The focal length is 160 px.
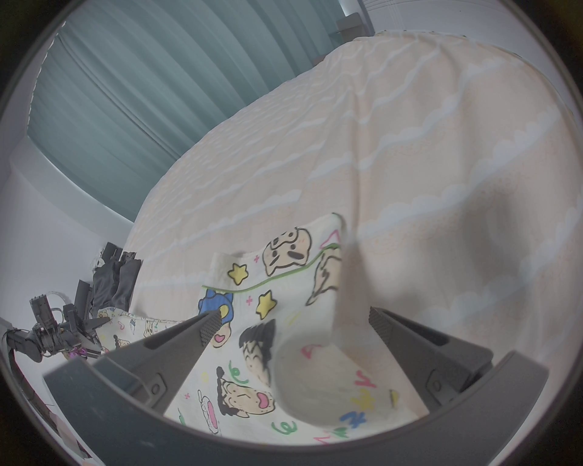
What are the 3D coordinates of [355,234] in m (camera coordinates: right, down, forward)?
(0.051, 0.001, 0.121)

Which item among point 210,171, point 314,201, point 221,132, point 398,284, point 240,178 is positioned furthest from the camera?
point 221,132

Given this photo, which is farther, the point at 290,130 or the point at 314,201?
the point at 290,130

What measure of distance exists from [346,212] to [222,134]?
0.682 m

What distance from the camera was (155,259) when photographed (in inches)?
12.24

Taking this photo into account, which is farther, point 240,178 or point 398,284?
point 240,178

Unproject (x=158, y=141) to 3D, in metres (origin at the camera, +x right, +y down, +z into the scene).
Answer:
(-1.194, -0.829, 1.021)

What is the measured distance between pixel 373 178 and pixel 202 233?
25.3 cm

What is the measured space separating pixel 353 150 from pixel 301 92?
394 millimetres

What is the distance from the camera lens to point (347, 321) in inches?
3.80

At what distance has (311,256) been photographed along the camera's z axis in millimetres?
113

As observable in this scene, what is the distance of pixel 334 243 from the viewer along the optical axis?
0.102m

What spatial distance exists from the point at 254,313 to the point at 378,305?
0.318 ft

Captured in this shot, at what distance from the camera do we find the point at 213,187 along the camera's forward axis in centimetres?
30.7

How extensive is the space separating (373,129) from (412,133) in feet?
0.150

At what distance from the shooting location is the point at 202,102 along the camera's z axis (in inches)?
34.74

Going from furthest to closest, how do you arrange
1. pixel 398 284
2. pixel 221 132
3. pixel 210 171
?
pixel 221 132 → pixel 210 171 → pixel 398 284

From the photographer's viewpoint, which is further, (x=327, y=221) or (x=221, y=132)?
(x=221, y=132)

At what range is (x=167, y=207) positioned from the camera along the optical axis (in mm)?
454

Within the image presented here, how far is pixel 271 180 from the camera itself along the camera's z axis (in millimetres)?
215

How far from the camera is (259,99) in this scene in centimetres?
64.8

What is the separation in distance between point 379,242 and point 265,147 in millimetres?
270

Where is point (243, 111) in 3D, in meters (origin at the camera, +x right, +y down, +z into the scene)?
(-0.243, -0.616, 0.653)
